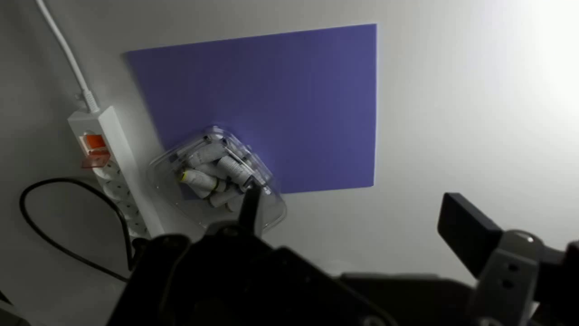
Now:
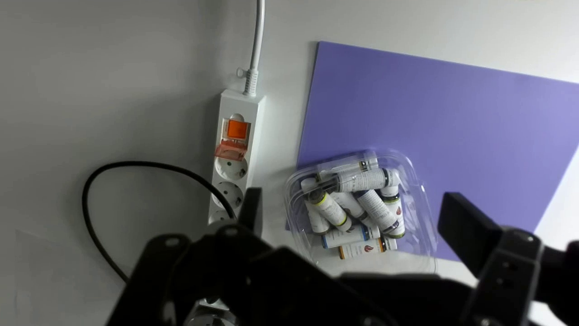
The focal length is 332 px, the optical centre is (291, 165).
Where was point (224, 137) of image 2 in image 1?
[90, 149]
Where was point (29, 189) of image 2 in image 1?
out of view
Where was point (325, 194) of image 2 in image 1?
[186, 171]
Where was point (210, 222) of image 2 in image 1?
[117, 211]
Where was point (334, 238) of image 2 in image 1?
[216, 199]
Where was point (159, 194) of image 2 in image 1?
[77, 198]
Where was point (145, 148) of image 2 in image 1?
[46, 168]
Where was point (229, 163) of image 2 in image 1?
[108, 165]
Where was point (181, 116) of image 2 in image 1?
[58, 137]
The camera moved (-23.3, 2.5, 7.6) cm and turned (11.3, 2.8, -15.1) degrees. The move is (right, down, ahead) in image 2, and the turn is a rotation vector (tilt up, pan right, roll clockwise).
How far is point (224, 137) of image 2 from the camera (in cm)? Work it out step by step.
Same point in image 1: (90, 149)
Lens distortion: small
Without the rotation = (90, 149) rotated by (-11.3, -2.8, 15.1) degrees = (71, 159)
Shift in x = 71 - 224 = -153 px
Pixels from centre = 71 - 291 = -220 px
Depth = (focal length * move right - pixels from centre * move ahead) / shift = (332 * (-23.3) - (-220) * 7.6) / (-153) = (-7735.6 - (-1672)) / (-153) = -6063.6 / (-153) = 39.6 cm
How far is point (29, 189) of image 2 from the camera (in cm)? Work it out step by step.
Same point in image 1: out of view, so can't triangulate
Depth: about 49.4 cm
